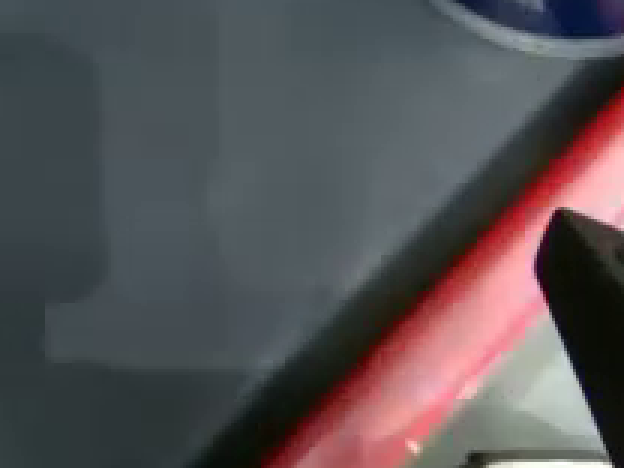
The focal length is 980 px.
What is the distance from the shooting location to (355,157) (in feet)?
0.576

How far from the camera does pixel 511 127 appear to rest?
0.183 m

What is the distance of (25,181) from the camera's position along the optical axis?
0.540ft

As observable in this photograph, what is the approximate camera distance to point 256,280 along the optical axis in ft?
0.546

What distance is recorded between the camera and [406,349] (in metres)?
0.171

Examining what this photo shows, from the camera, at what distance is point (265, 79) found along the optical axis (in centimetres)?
17.7

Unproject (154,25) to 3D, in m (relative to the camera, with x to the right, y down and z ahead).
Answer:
(-0.028, -0.037, 0.176)

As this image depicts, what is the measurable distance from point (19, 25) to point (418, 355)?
9.0 centimetres

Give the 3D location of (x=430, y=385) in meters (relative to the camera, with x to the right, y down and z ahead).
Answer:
(0.019, 0.025, 0.171)

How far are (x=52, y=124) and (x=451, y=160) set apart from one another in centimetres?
6.9

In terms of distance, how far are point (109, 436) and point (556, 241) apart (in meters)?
0.073

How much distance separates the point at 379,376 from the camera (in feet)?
0.554

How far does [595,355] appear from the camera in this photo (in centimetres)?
12.4

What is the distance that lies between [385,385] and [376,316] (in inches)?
0.46

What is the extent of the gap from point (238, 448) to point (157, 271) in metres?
0.032

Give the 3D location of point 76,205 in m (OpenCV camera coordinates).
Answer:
(-0.040, -0.005, 0.165)

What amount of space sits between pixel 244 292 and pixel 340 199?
0.023 meters

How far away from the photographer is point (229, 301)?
165mm
